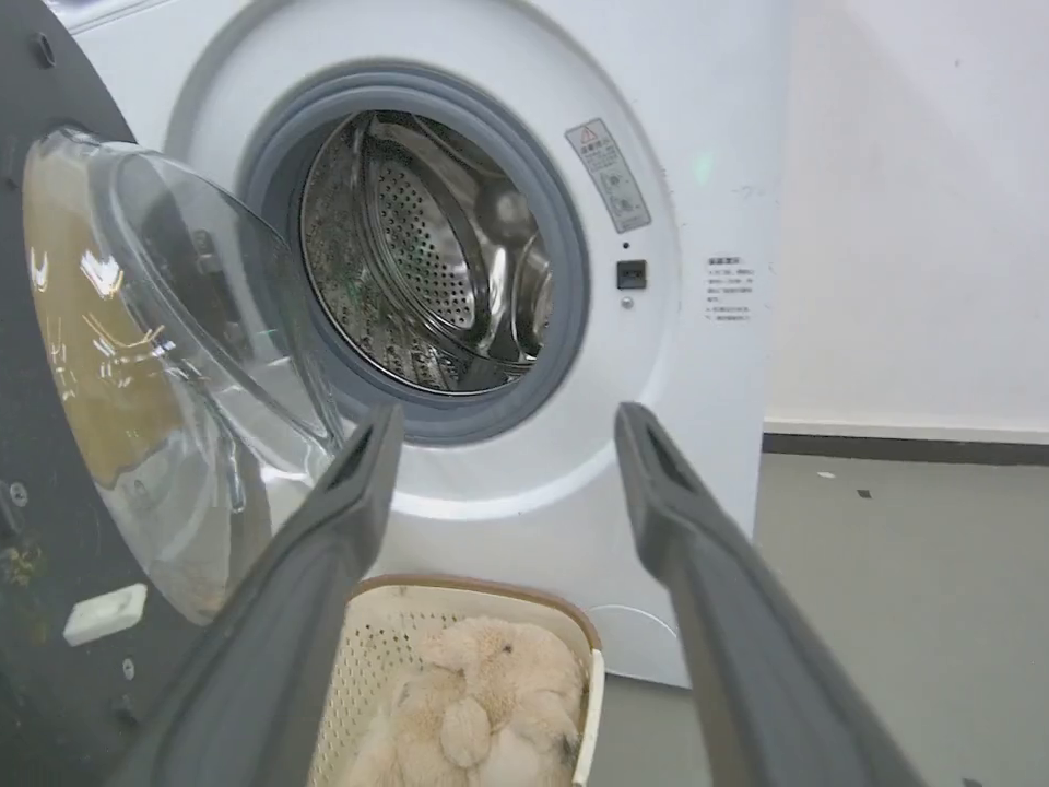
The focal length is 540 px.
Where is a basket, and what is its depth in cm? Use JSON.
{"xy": [401, 608], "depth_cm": 62.3}
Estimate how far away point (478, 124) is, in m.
0.392
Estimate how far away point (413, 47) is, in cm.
38.7
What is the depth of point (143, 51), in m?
0.441
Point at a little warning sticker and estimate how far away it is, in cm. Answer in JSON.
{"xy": [591, 140], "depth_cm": 37.6}
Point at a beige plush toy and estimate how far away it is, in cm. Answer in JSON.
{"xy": [474, 728], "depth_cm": 46.7}
